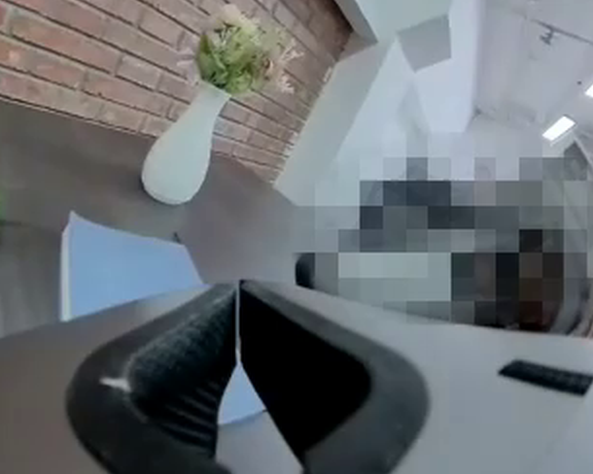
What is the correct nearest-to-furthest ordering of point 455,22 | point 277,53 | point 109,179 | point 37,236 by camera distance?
point 37,236
point 277,53
point 109,179
point 455,22

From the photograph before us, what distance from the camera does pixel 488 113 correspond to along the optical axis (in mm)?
4878

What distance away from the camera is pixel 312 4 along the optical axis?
81.5 cm

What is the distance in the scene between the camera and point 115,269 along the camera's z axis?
26.6 centimetres

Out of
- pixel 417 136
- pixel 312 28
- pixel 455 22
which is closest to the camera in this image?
pixel 312 28

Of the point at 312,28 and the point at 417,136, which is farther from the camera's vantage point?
the point at 417,136

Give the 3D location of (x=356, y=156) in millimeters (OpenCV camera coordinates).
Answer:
(289, -364, 1350)

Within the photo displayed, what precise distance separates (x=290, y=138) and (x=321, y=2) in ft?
1.870

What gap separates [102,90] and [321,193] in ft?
3.130

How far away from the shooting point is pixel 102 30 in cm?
41.0

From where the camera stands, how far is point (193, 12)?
0.538 m

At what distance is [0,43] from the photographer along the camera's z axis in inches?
11.00

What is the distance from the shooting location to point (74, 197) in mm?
309

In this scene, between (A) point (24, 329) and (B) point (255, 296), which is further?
(A) point (24, 329)

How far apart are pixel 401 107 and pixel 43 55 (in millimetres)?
2174

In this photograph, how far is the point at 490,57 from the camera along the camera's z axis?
336.5 centimetres

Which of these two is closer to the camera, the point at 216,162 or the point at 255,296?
the point at 255,296

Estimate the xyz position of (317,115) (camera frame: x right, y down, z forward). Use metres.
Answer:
(0.106, -0.514, 1.201)

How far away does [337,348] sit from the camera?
76 mm

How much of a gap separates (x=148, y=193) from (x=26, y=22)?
1.359 feet

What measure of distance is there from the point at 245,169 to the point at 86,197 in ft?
2.108

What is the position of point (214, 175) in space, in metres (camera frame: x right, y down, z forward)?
(-0.203, -0.149, 0.707)

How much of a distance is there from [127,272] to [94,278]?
0.036 meters
